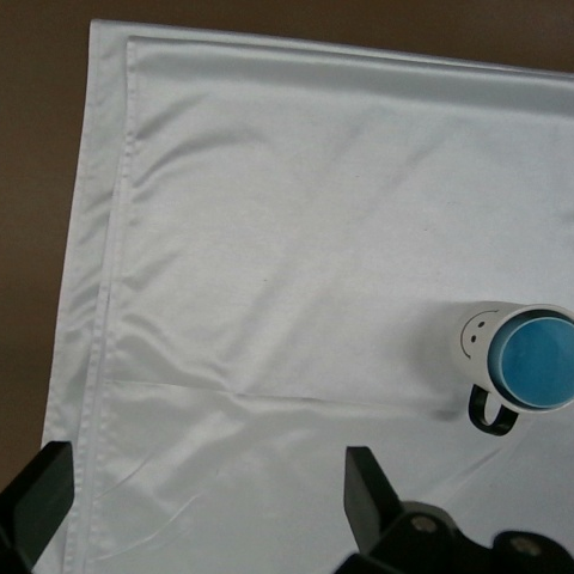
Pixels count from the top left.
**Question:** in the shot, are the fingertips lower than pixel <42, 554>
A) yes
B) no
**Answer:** B

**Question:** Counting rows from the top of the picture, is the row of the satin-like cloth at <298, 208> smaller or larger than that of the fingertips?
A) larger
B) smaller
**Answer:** B

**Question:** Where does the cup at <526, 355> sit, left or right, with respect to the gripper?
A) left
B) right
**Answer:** B

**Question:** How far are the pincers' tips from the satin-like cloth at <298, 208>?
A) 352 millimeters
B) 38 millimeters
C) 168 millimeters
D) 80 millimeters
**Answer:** A

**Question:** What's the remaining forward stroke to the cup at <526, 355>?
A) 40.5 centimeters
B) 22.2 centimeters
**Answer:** B

